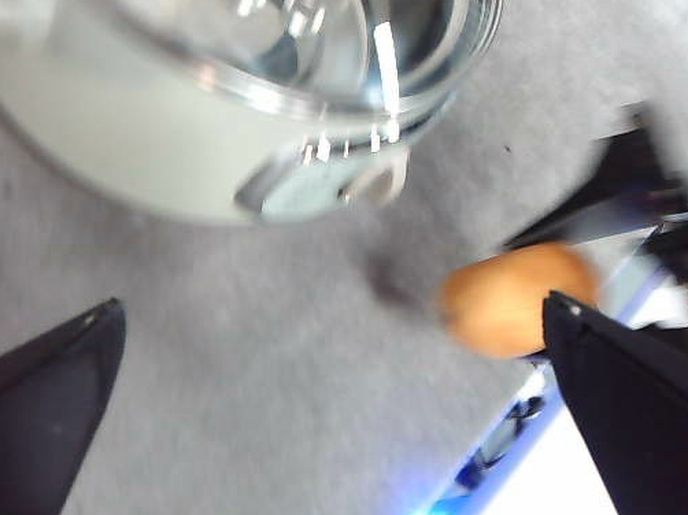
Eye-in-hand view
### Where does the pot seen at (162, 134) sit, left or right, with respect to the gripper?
left

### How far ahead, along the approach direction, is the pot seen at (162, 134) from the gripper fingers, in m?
0.120

